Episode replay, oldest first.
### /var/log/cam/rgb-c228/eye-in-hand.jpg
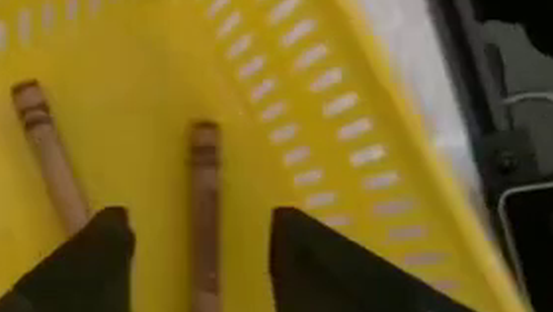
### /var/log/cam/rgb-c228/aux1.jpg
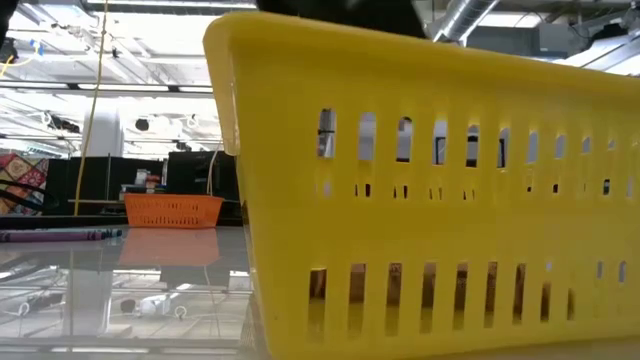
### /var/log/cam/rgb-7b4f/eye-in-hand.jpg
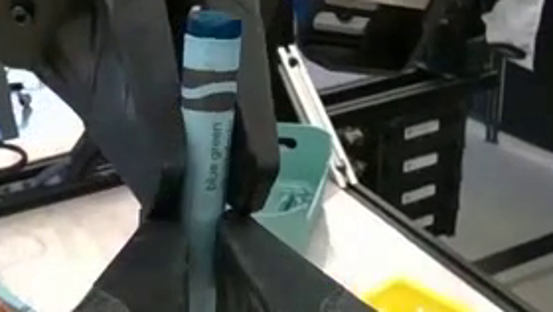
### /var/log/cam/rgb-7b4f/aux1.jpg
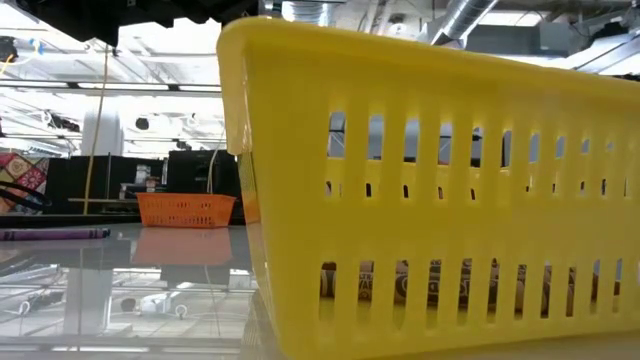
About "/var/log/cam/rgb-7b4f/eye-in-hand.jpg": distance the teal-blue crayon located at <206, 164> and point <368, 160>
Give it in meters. approximately 0.67 metres
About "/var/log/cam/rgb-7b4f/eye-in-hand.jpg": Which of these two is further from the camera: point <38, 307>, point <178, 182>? point <38, 307>
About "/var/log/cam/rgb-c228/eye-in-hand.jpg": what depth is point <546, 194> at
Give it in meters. approximately 0.21 metres
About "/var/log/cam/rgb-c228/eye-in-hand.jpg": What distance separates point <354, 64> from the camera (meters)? approximately 0.16 metres
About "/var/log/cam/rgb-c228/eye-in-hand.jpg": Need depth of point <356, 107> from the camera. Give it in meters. approximately 0.16 metres
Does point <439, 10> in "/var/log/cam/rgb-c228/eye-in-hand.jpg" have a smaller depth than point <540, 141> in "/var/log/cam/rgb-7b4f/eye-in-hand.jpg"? yep
